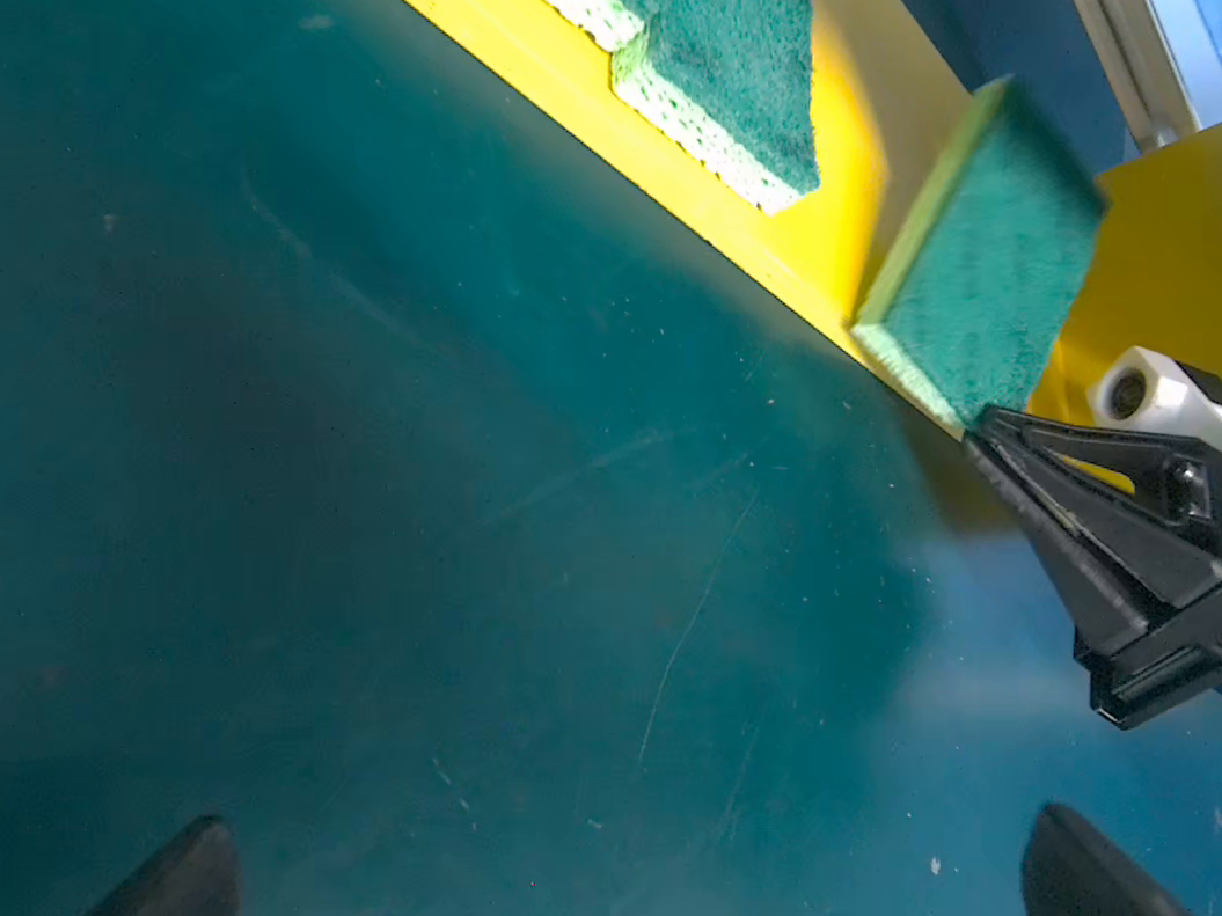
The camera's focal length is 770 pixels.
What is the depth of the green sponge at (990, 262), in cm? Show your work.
True size ~ 12.1 cm
Edges: (918, 401), (1057, 137)
Size in pixels = sqrt((1057 - 918)**2 + (401 - 137)**2) = 298 px
Depth = focal length * true size / size in pixels = 770 * 12.1 / 298 = 31.3 cm
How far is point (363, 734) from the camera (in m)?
0.14
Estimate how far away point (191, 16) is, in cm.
14.9
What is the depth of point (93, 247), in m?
0.13
